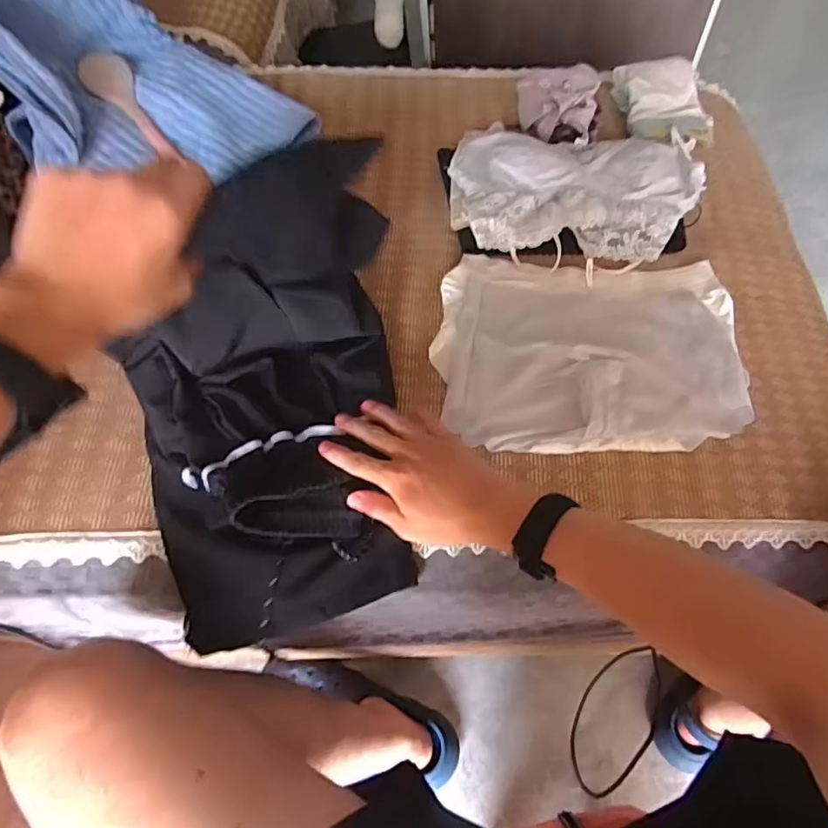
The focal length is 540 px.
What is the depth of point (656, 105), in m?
0.762
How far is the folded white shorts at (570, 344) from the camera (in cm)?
60.6
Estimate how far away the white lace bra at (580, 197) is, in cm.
67.4
